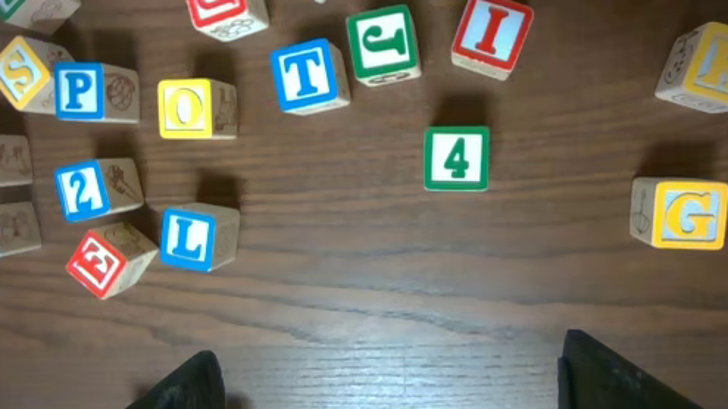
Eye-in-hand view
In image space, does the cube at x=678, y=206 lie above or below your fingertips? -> Above
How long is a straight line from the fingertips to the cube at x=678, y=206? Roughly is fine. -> Approximately 7 in
